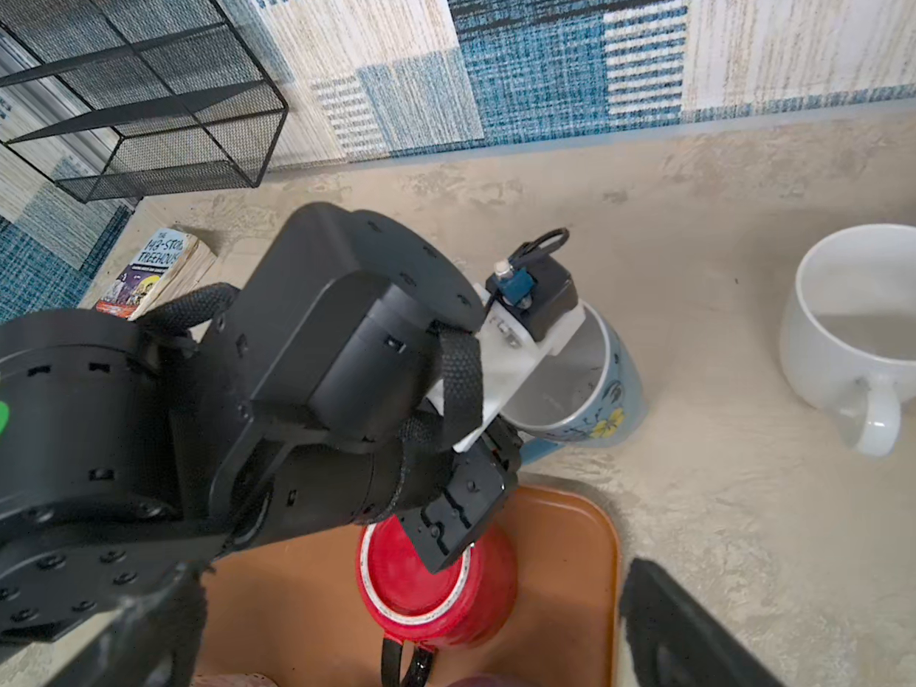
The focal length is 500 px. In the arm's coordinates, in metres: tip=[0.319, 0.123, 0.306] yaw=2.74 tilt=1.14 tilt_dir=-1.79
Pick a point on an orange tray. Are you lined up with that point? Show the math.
Orange tray: at (560, 567)
Where the gripper would land, going straight down: (575, 668)
Gap right in the image ≈ 0.001 m
Gap up in the image ≈ 0.055 m
Image right, in the arm's axes = (cos(yaw), sin(yaw)) = (cos(2.74), sin(2.74)) = (-0.920, 0.391)
Image up, in the arm's axes = (-sin(yaw), cos(yaw)) = (-0.391, -0.920)
Move = gap right · image right + gap up · image up = 0.001 · (-0.920, 0.391) + 0.055 · (-0.391, -0.920) = (-0.022, -0.050) m
Goal = tip + move = (0.319, 0.123) + (-0.022, -0.050) = (0.297, 0.073) m
Distance to move = √((-0.022)² + (-0.050)²) = 0.055 m
Lined up (within 0.02 m)? 0.055 ≥ 0.02, so no
